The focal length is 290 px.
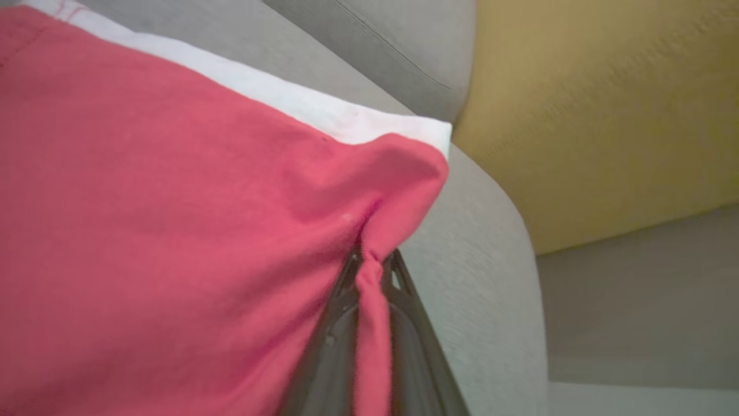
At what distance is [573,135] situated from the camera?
330 millimetres

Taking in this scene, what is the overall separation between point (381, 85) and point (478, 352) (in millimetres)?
325

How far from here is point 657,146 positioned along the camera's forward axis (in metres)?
0.305

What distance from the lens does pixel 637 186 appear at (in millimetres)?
358

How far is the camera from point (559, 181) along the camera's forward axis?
38.0cm

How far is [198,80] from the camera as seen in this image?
144mm

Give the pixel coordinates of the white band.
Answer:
(323, 112)

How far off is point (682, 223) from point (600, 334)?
0.662 ft

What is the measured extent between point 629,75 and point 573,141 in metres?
0.080

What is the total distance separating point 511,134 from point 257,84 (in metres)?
0.328

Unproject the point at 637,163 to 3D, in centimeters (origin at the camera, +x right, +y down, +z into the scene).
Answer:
(32.1, -8.1, 33.0)

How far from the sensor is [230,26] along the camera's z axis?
7.29 inches

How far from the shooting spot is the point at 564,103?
32.0 centimetres

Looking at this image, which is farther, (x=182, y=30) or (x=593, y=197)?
(x=593, y=197)

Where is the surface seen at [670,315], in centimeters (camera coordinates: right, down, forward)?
(42.0, 11.7, 37.8)

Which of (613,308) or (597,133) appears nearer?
(597,133)

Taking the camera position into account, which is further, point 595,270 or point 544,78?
point 595,270

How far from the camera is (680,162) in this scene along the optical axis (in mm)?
315
